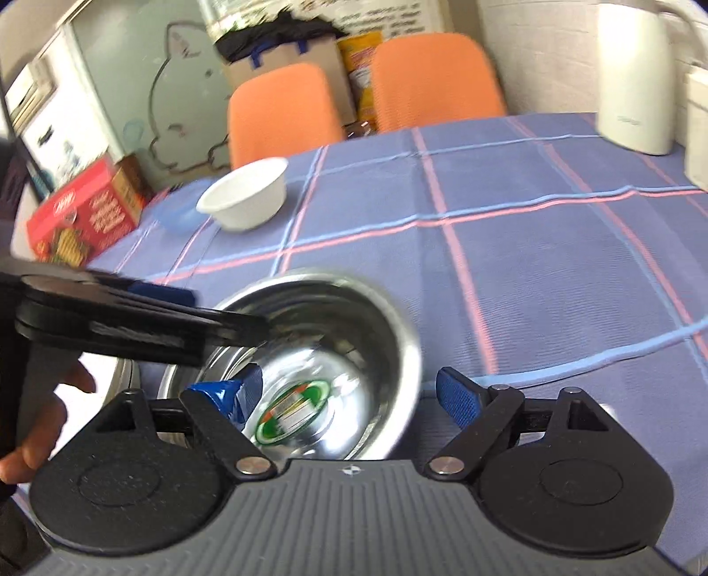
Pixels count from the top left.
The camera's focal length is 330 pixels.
What is the direct line distance between the spot at pixel <346, 93> and the steel bowl at <336, 327>? Approximately 1147 mm
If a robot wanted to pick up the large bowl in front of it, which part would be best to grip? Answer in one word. Rim
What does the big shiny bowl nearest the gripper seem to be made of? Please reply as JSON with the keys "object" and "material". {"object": "big shiny bowl", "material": "metal"}
The spot at pixel <346, 93> is how far from the camera? Approximately 1054 mm
Depth ordering question: the spot at pixel <356, 308> in front of the spot at pixel <97, 170> relative to the camera? (Y/N) Y
Say the depth of the steel bowl at <336, 327>. Approximately 170 mm
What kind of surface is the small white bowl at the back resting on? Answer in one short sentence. It is resting on a table covered with a blue cloth patterned with red and light blue lines.
